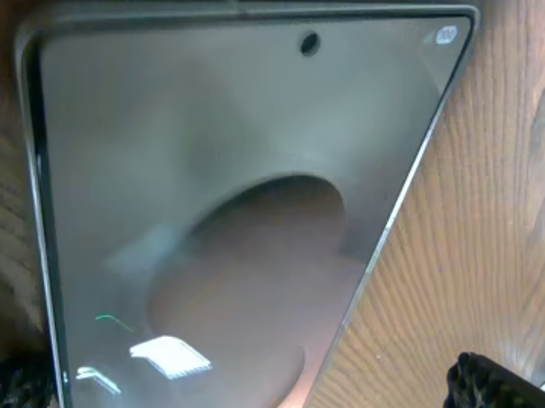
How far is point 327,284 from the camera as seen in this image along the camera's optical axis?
0.400 ft

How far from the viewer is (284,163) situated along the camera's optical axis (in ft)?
0.277

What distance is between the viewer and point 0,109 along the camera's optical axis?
0.203 ft

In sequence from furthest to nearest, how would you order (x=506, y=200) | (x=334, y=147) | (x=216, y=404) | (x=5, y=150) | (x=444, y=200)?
(x=506, y=200), (x=444, y=200), (x=216, y=404), (x=334, y=147), (x=5, y=150)

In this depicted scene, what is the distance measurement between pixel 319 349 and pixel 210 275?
65 mm

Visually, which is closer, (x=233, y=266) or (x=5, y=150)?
(x=5, y=150)

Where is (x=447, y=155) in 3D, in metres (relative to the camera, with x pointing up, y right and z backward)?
(0.013, 0.047, -0.136)

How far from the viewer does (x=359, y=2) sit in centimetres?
8.6

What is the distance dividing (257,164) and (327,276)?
0.048m

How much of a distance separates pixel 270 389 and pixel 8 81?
0.111 m

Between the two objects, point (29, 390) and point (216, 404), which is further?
point (216, 404)

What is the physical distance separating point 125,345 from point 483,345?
271mm

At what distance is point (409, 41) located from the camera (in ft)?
0.276

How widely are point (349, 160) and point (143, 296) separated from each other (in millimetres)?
46

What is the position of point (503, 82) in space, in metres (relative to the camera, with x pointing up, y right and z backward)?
(0.031, 0.059, -0.130)

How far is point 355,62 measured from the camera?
0.261 feet

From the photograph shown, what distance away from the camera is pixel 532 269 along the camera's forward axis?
0.259 m

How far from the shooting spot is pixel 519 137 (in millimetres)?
156

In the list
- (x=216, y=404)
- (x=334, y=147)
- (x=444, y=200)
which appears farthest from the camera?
(x=444, y=200)

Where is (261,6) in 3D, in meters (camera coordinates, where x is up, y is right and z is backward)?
(0.026, -0.002, -0.066)

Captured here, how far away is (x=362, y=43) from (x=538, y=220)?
0.174 m

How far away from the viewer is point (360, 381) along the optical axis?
0.701 ft

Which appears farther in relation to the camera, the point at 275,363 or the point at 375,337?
the point at 375,337
